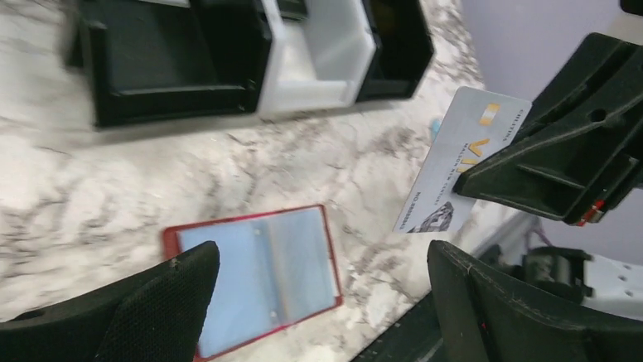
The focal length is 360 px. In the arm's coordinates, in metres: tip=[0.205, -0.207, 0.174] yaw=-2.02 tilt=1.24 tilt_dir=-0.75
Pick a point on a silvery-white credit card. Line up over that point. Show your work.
Silvery-white credit card: pixel (485, 116)
Going straight down, the gripper lands at: (183, 269)
Error right in the picture ≈ 0.066 m
Error up in the picture ≈ 0.065 m
Picture right, in the arm's axes = (cos(yaw), sin(yaw)) = (cos(-2.02), sin(-2.02)) = (-0.434, -0.901)
Picture up, in the arm's axes = (-sin(yaw), cos(yaw)) = (0.901, -0.434)
Move = error right · picture right + error up · picture up = 0.066 · (-0.434, -0.901) + 0.065 · (0.901, -0.434) = (0.030, -0.088) m
Target = tip + move = (0.205, -0.207) + (0.030, -0.088) = (0.235, -0.295) m
Distance to move = √(0.030² + (-0.088)²) = 0.093 m
Lined up before moving (within 0.02 m)? 0.093 ≥ 0.02, so no
